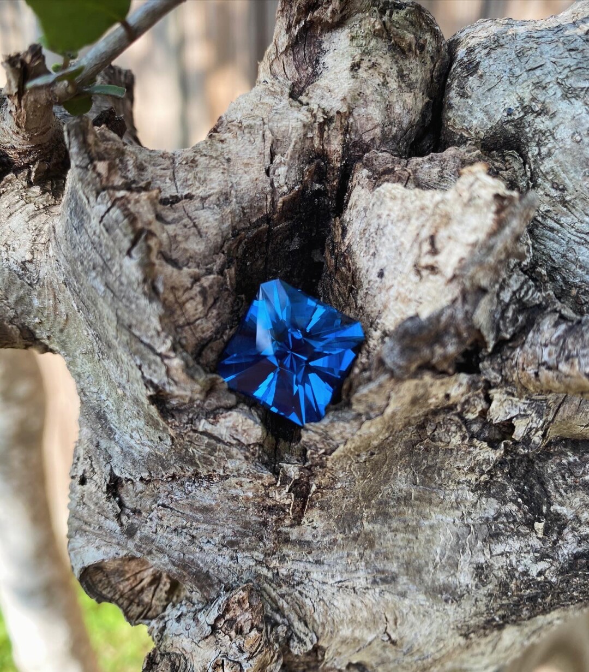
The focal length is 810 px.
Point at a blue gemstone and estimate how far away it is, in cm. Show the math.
Location: (292, 352)
Opposite edges: (241, 392), (340, 313)
Apparent size = sqrt((340 - 241)^2 + (392 - 313)^2) = 127 px
True size ≈ 1.6 cm
Depth = focal length * true size / apparent size = 810 * 1.6 / 127 = 10.2 cm
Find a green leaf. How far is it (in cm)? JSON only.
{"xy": [55, 76], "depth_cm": 10.0}
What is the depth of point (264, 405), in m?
0.10
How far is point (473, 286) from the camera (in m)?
0.09
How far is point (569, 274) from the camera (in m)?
0.11
